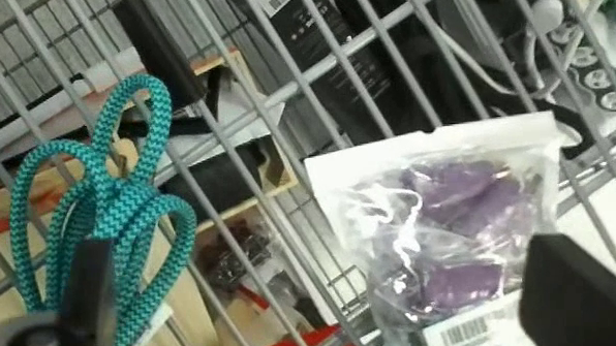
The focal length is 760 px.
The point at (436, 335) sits 30.4 cm from the camera.
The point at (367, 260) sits 31.3 cm from the camera.
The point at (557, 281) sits 15.7 cm from the camera.
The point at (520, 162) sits 32.5 cm from the camera.
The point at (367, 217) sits 31.5 cm from the camera.
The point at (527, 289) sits 17.1 cm from the camera.
